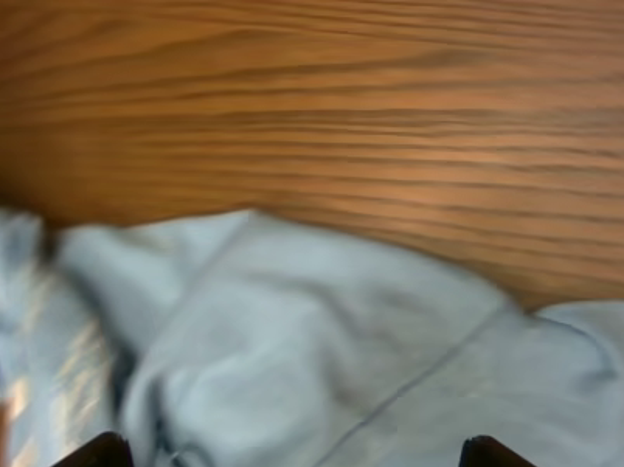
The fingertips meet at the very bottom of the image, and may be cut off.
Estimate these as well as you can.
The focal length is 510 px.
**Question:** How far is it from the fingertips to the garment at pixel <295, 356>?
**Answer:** About 15.5 centimetres.

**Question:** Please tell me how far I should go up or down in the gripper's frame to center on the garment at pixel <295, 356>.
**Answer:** Down by 6.8 centimetres.

